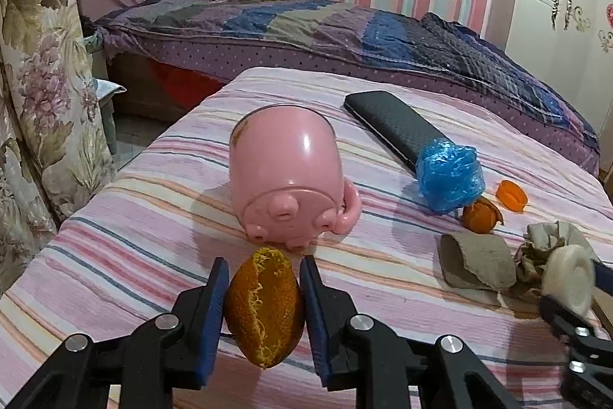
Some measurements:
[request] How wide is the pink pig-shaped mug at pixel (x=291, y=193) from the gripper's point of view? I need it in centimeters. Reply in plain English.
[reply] I'd say 7.1 centimeters.
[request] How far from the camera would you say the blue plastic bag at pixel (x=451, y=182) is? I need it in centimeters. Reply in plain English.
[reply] I'd say 19.5 centimeters.
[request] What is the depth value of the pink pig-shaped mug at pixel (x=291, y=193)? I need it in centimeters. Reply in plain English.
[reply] 16.2 centimeters, roughly.
